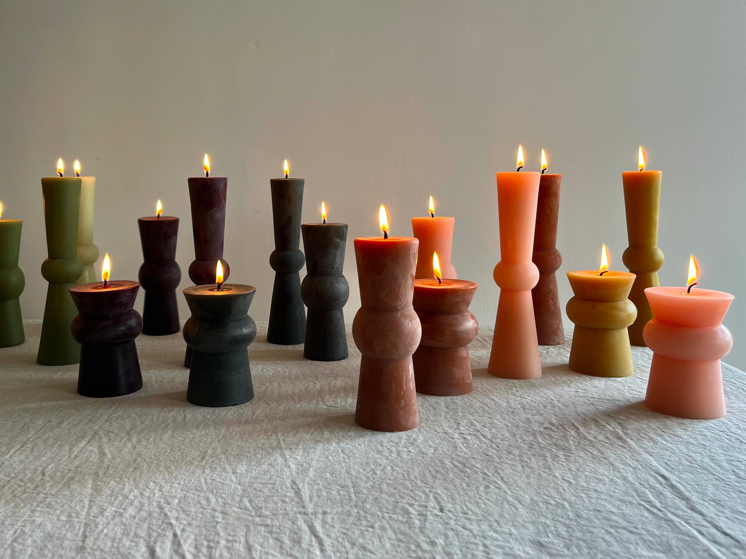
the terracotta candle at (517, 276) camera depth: 78.1 cm
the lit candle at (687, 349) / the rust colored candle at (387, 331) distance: 24.7 cm
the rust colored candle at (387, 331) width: 5.4 cm
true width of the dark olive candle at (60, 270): 4.2 cm
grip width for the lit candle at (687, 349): 6.6 cm
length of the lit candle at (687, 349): 13.3 cm
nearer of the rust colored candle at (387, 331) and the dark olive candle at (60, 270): the rust colored candle
